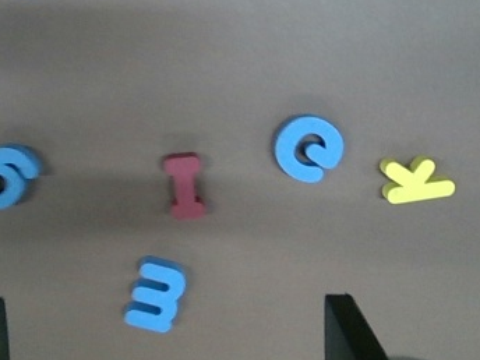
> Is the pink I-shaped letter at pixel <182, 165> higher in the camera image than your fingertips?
yes
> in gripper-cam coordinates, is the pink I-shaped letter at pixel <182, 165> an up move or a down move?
up
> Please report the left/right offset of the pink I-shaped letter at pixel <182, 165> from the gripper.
0.2 cm right
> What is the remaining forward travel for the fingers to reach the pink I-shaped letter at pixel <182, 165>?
9.2 cm
